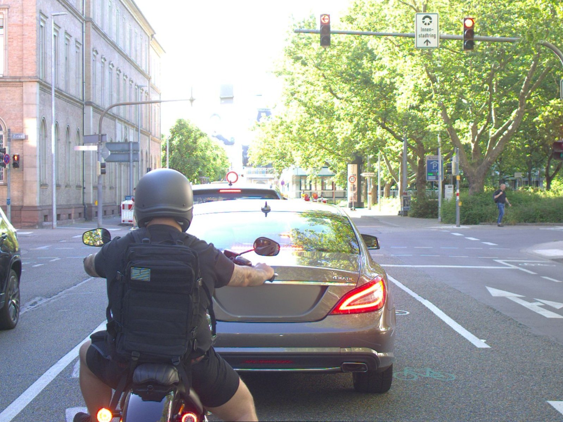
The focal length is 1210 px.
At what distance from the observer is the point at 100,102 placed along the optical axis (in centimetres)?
6054

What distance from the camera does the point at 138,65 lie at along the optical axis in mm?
75902

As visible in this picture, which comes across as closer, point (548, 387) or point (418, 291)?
point (548, 387)

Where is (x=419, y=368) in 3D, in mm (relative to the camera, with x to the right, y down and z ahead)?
(1197, 1356, 10456)

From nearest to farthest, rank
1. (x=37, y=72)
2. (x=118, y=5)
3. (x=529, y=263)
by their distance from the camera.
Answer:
(x=529, y=263) → (x=37, y=72) → (x=118, y=5)

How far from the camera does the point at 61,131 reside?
168 ft

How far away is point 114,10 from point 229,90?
56.6ft

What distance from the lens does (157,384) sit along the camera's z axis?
4862 millimetres

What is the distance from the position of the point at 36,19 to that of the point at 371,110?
95.3 feet

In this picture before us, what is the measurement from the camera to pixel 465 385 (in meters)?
9.51

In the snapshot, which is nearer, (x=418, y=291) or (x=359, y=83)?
(x=418, y=291)

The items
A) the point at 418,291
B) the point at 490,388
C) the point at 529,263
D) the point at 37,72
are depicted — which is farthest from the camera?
the point at 37,72

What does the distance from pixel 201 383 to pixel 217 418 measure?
32 centimetres

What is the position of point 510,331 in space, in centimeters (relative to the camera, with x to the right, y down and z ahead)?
(251, 131, 1322)

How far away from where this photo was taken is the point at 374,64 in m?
69.8

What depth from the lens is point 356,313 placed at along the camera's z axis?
8.03m

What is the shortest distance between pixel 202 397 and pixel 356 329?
9.88 feet

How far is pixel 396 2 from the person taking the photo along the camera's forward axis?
57895mm

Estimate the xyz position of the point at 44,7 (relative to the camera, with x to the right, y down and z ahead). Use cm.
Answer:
(-945, -810, 4812)

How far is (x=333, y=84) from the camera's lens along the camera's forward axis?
75124 millimetres

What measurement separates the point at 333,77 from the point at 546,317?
6280 centimetres

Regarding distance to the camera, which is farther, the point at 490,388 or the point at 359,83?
the point at 359,83

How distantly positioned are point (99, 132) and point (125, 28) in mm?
12231
